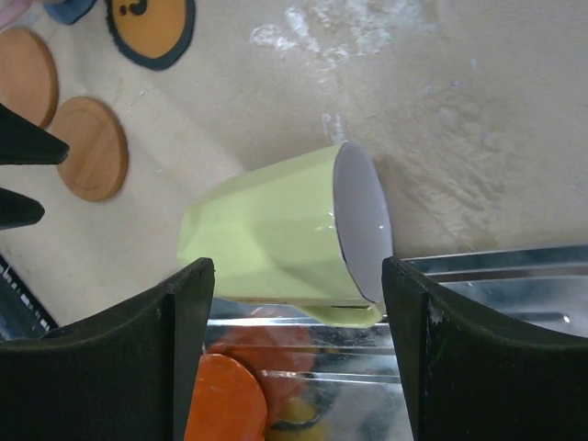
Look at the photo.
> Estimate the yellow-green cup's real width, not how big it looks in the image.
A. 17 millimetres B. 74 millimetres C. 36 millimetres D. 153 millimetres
B
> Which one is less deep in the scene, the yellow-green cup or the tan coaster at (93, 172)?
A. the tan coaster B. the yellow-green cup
B
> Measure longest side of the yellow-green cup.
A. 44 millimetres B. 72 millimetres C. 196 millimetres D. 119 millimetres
D
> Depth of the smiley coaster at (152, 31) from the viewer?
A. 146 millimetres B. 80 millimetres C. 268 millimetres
C
